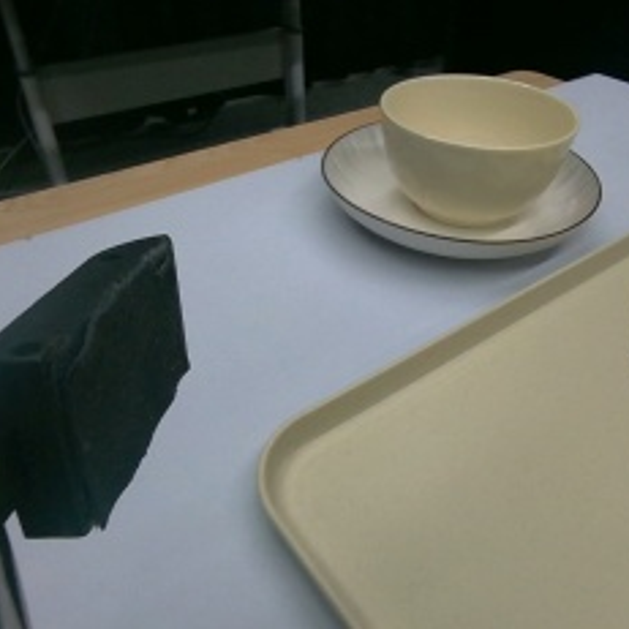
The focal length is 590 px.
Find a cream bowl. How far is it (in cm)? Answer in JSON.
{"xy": [494, 159], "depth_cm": 31.6}
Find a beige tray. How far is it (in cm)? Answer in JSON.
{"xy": [494, 494], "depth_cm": 22.9}
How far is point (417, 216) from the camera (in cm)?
39.1
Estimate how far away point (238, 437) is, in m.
0.250
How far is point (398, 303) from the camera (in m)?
0.325
